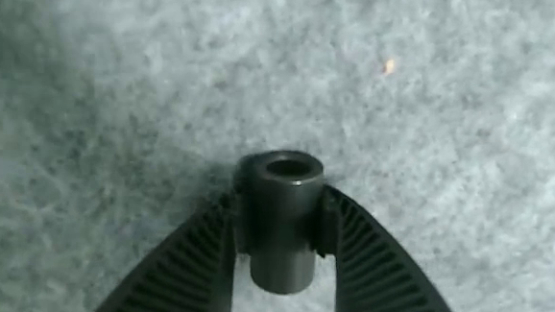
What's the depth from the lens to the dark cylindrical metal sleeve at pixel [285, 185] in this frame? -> 10.1 centimetres
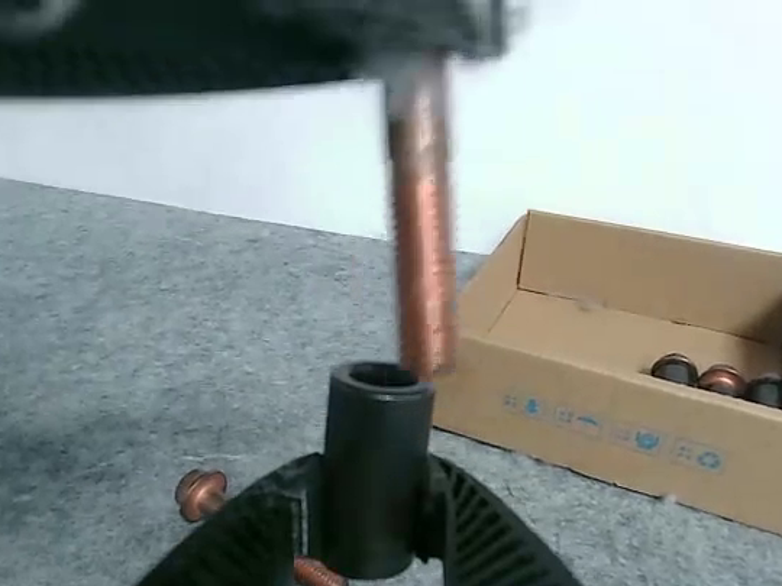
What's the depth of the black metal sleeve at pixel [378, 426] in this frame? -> 11.3 centimetres
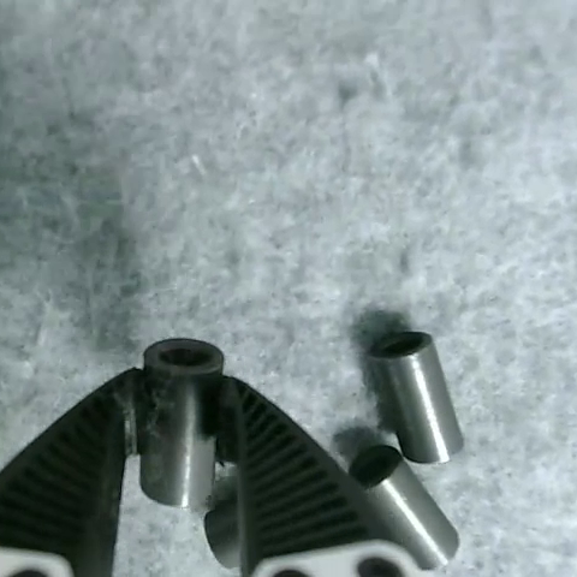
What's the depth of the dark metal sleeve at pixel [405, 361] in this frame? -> 14.6 centimetres
